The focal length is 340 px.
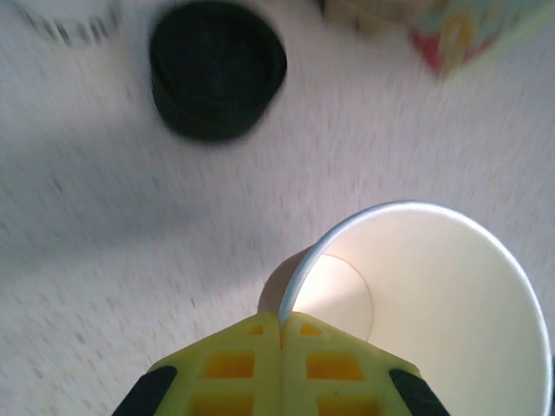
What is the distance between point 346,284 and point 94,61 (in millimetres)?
249

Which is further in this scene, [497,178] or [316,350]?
[497,178]

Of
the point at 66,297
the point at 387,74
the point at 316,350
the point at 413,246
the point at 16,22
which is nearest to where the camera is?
the point at 316,350

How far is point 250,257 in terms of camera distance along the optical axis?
0.262 m

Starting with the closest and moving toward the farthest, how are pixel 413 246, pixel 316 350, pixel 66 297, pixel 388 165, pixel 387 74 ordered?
pixel 316 350 → pixel 413 246 → pixel 66 297 → pixel 388 165 → pixel 387 74

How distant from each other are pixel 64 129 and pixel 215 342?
0.234m

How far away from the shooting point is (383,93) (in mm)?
345

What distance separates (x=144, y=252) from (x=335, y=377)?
199 mm

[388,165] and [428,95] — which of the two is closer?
[388,165]

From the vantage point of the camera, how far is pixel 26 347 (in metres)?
0.204

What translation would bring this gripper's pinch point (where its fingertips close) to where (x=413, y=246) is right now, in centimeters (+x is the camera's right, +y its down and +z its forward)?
(4.8, -2.0, 3.0)

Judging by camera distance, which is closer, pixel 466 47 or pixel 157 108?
pixel 157 108

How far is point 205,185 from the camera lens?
0.264m

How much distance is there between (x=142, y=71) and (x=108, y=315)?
0.612ft

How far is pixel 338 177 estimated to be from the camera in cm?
30.4

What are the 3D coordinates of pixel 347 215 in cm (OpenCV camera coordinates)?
(6.2, 0.7, 29.9)

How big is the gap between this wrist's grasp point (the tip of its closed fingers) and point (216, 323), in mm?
164

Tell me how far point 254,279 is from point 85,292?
0.116 metres

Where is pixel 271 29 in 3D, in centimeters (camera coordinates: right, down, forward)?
(-0.4, -12.5, 23.6)

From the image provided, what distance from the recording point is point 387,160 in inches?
12.85

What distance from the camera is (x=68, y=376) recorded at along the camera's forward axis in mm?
208

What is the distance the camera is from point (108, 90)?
0.840 feet

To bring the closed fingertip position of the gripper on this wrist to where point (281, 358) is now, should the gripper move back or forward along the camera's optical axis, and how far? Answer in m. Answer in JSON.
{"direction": "back", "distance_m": 0.027}

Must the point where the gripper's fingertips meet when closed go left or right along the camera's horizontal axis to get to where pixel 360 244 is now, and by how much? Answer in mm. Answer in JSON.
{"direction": "right", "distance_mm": 32}

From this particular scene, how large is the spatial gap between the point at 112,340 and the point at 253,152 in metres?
0.172

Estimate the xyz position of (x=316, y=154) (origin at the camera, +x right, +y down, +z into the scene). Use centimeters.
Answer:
(3.5, -4.7, 30.2)

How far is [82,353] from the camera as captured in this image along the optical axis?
213 mm
